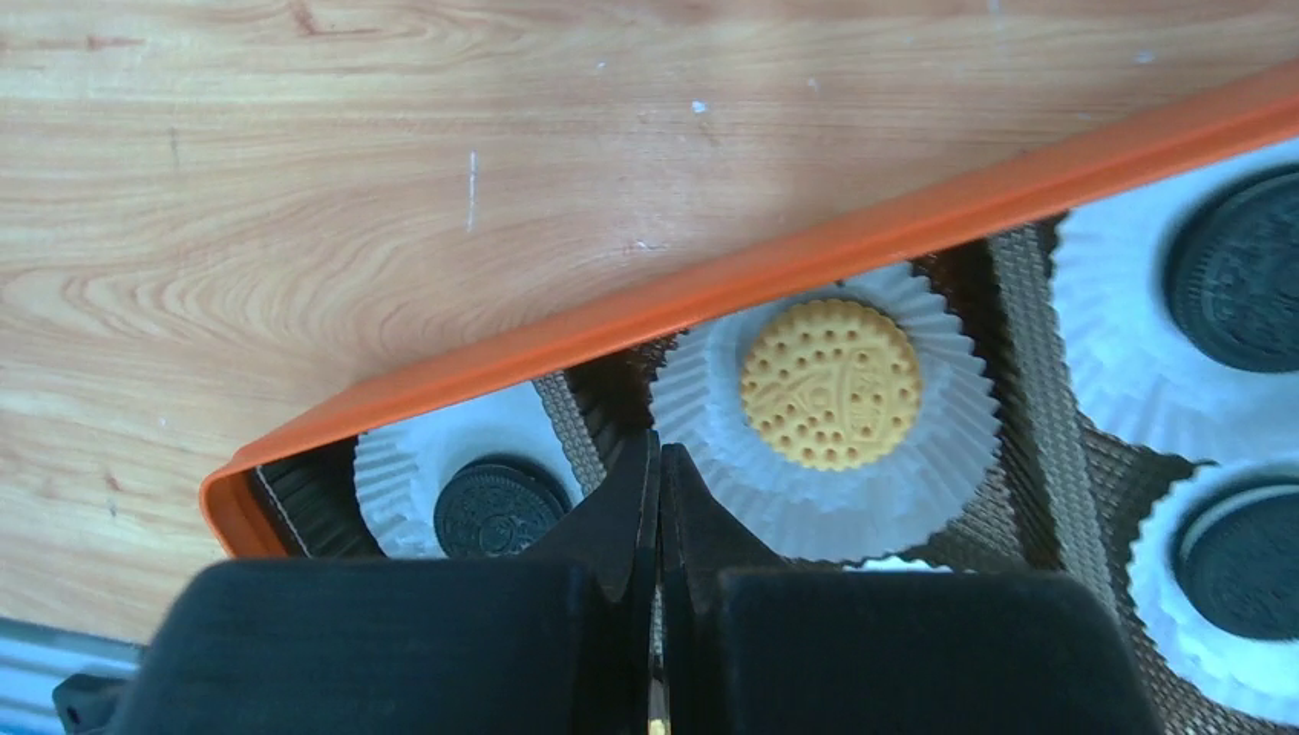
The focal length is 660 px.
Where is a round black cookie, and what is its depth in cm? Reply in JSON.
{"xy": [1233, 253], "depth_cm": 14.8}
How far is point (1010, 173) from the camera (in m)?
0.142
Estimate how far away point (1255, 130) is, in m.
0.109
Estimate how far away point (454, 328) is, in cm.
21.1
